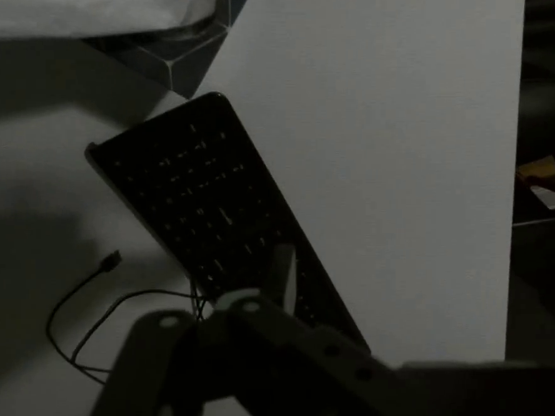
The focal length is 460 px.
**I'm trying to figure out how much farther back the spot at (151,208) is than the spot at (159,53). Any idea?**
approximately 7.6 in

**What's the camera depth reading for the spot at (112,355)?**
approximately 26.1 in

**How far off is the plug located at (111,261) from the spot at (536,124)?**
approximately 27.8 in

**What's the z-distance of the spot at (383,13) from the camera?**
approximately 15.7 in

**Find the depth of the plug located at (111,261).**
approximately 21.7 in

